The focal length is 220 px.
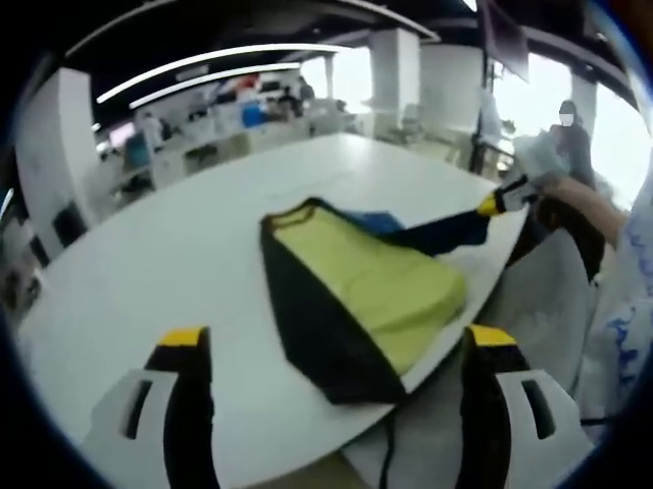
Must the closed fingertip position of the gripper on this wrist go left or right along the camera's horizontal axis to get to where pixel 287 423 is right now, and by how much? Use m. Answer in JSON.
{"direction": "left", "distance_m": 0.054}

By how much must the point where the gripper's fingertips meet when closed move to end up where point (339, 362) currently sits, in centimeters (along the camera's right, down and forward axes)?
(0.7, 9.7, 11.1)

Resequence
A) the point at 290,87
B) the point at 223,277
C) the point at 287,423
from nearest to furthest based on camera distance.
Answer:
the point at 287,423 → the point at 223,277 → the point at 290,87

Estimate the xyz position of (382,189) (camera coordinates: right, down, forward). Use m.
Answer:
(0.139, -0.151, 0.629)

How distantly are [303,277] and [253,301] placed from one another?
95mm

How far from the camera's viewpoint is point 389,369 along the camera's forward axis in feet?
0.732

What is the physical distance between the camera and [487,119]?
722 mm

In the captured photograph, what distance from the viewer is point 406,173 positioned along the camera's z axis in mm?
734

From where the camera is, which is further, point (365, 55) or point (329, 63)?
point (329, 63)

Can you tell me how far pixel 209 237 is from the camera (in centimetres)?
47.3

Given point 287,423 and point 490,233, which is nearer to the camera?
point 287,423

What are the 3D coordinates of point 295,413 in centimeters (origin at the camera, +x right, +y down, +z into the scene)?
(-4.7, 20.4, 19.5)

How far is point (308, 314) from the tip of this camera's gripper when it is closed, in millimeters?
172

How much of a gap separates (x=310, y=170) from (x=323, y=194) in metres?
0.207

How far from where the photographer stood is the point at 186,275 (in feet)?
1.227

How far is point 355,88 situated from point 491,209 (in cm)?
520.8

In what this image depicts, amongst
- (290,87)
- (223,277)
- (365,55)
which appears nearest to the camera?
(223,277)

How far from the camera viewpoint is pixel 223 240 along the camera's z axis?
0.461 metres

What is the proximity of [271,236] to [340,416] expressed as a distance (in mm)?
347

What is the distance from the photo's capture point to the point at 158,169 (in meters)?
1.578

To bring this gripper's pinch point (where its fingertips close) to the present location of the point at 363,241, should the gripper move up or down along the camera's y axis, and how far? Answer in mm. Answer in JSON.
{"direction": "up", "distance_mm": 48}

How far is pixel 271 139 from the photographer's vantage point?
2.212 metres

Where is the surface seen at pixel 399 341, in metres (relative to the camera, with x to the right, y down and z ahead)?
(0.087, 0.138, 0.266)

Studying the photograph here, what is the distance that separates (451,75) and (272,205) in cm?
472.6

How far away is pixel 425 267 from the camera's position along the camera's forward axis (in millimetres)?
358

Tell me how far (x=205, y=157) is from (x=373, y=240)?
4.778m

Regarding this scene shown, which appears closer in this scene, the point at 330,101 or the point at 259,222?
the point at 259,222
